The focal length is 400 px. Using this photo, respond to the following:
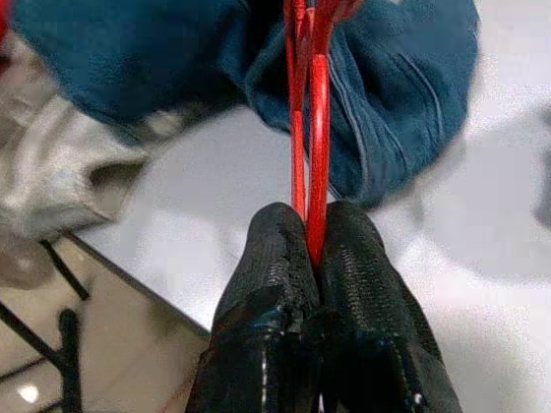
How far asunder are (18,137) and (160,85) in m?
0.12

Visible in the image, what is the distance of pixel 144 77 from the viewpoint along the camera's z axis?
292 mm

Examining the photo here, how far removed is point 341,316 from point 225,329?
0.02 meters

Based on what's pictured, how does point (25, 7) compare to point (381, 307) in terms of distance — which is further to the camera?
point (25, 7)

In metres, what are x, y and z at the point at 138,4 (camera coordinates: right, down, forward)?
(-0.090, -0.132, 0.253)

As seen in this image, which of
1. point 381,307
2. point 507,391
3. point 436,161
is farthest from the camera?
point 436,161

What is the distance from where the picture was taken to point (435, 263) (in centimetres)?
19.3

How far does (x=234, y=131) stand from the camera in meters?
0.31

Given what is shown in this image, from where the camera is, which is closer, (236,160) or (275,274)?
(275,274)

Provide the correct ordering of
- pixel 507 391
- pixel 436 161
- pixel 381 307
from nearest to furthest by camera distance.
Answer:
pixel 381 307 < pixel 507 391 < pixel 436 161

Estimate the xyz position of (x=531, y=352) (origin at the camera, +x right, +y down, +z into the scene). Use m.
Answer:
(0.100, 0.057, 0.155)

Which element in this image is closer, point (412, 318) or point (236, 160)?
point (412, 318)

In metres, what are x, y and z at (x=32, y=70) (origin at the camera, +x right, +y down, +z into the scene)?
(-0.207, -0.116, 0.332)

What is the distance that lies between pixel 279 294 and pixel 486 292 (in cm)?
15.0

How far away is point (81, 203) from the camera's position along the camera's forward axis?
265mm

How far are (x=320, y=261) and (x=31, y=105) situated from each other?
1.075 feet

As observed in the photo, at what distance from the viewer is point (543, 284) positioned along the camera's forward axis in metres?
0.17

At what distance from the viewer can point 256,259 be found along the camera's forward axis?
7.0 cm

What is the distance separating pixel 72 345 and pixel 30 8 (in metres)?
1.00

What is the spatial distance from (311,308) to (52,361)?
1.17 metres

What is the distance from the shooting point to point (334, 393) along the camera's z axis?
0.205 feet

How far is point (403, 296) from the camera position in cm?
6.8

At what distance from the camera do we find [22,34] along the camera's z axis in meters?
0.27
